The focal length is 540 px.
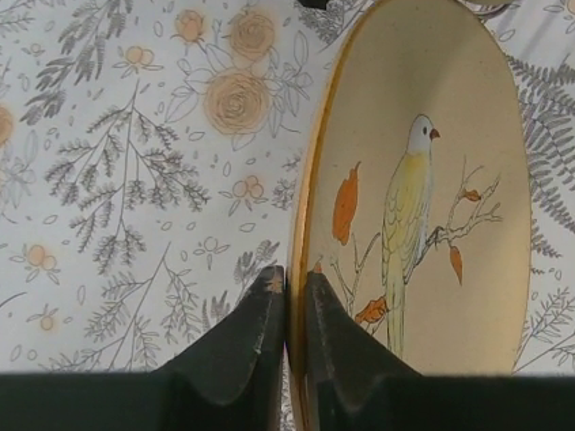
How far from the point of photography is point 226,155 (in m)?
0.32

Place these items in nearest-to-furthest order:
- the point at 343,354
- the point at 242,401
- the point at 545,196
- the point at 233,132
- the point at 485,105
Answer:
the point at 242,401
the point at 343,354
the point at 485,105
the point at 545,196
the point at 233,132

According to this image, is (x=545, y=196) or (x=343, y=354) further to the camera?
(x=545, y=196)

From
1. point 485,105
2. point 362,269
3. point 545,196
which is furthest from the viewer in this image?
point 545,196

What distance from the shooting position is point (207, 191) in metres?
0.32

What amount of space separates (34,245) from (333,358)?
30.0cm

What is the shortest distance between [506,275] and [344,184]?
110 mm

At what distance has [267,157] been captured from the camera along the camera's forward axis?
0.31 meters

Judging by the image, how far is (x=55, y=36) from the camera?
338 mm

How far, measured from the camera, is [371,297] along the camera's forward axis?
0.605 ft

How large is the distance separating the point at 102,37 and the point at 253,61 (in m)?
0.10

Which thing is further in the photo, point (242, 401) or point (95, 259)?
point (95, 259)

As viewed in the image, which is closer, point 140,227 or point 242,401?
point 242,401

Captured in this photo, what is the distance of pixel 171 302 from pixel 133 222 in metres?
0.05

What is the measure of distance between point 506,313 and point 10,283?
29.1 centimetres

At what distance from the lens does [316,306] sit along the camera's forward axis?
0.368 feet

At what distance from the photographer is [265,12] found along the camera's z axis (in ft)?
1.03

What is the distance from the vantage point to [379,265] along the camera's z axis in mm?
182

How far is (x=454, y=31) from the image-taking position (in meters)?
0.18

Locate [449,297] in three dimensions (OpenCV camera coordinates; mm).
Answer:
(64, 32, 209)

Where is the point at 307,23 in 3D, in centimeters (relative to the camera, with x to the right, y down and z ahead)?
(1.2, -11.2, 31.1)

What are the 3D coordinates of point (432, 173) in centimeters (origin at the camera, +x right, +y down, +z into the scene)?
(5.2, -1.5, 18.9)

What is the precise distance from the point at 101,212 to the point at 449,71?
0.753 feet
